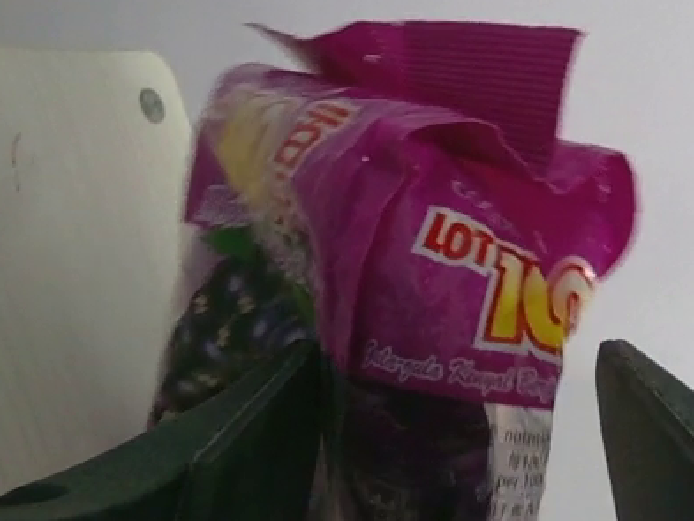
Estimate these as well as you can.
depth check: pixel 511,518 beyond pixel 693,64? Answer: No.
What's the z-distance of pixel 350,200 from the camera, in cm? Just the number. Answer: 12.3
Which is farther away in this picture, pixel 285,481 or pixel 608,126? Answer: pixel 608,126
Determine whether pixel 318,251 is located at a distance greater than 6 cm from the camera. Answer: Yes.
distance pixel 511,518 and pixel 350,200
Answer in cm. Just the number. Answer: 5.8
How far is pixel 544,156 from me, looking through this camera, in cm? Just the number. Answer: 12.7
